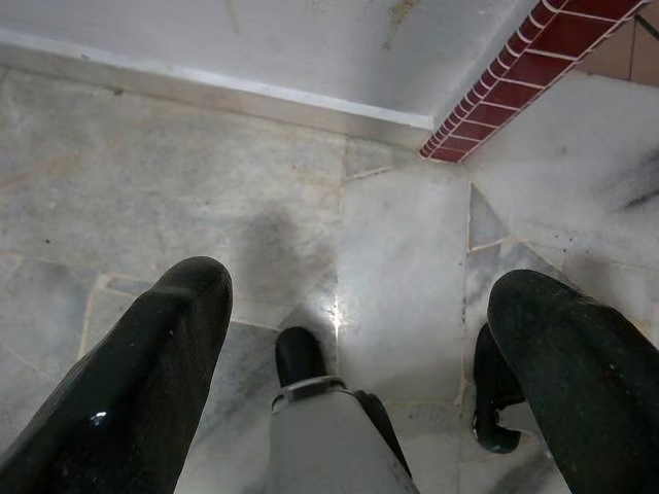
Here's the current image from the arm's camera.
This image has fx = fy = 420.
Out of point (527, 275) and the grey marble floor at (207, 197), the one further from the camera is the grey marble floor at (207, 197).
Of point (539, 305) and point (375, 184), the one nearer the lens is point (539, 305).
Point (394, 81) sits 20.2 inches from the camera.
From the lens, point (103, 119) is about 26.1 inches away.
The difference in camera distance, point (443, 137) minus point (301, 42), is 4.8 inches.
The estimated distance from the grey marble floor at (207, 197) to point (443, 137) is 14.6 inches.
Measured point to point, point (375, 184) and point (301, 42) are 10.4 inches apart.
